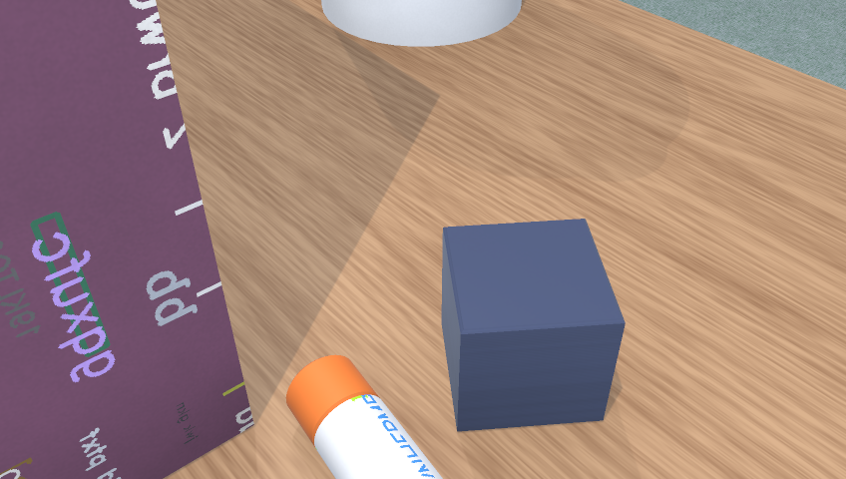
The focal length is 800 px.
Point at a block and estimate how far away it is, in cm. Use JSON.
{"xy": [528, 324], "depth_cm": 16.1}
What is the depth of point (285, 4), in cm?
35.3
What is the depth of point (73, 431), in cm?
14.9
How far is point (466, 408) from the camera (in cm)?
17.6
